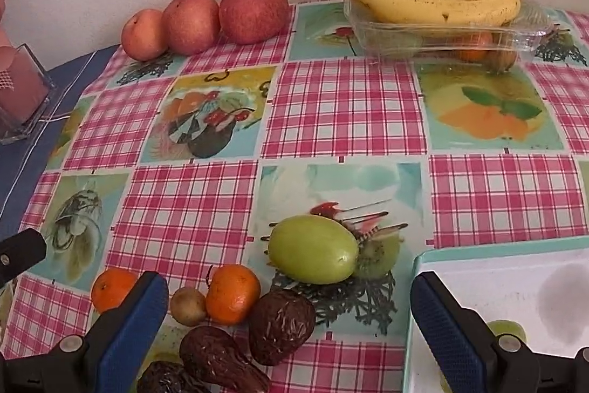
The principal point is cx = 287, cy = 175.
Operator: xyz of the tangerine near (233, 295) relative to the camera, in cm, axes x right, y up, z forward.
Robot: (-2.9, -6.0, 17.1)
